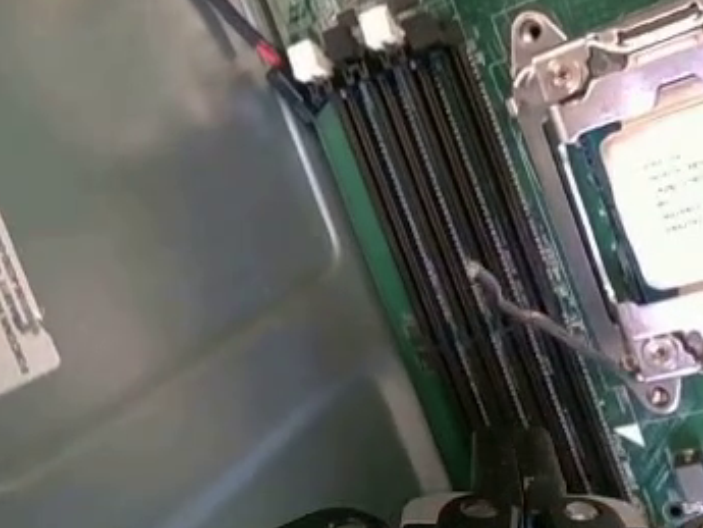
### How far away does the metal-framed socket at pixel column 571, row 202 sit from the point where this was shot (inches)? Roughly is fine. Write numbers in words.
seven inches

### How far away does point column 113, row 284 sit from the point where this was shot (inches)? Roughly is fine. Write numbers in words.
six inches

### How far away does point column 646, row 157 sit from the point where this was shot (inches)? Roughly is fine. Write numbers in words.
seven inches

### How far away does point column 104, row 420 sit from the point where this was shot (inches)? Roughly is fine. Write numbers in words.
five inches

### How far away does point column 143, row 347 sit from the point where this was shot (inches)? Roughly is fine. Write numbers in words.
six inches

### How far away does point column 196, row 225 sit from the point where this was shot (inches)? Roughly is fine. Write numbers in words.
seven inches

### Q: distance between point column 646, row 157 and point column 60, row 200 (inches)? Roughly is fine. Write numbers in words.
five inches

